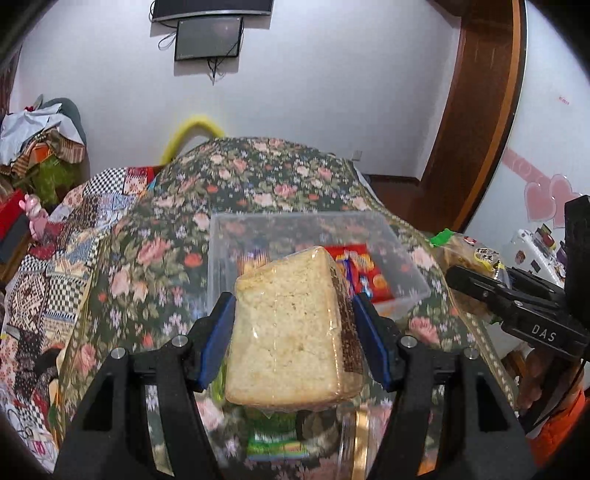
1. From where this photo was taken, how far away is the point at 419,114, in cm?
About 164.2 centimetres.
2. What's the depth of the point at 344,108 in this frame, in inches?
I'd say 57.9 inches.
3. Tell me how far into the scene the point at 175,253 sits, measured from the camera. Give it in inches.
Approximately 12.0 inches.
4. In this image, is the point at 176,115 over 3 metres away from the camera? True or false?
false
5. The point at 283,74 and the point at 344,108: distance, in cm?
53.0 centimetres
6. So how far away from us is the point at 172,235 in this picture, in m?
Its depth is about 0.338 metres.
